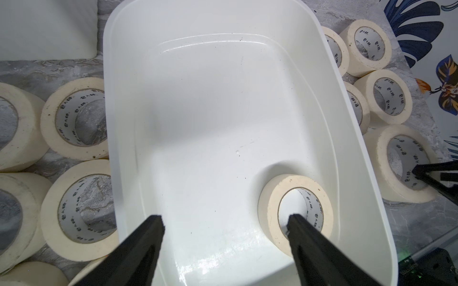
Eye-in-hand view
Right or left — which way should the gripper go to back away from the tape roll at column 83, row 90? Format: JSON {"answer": "right"}
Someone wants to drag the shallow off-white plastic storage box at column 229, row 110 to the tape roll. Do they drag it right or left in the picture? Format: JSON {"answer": "left"}
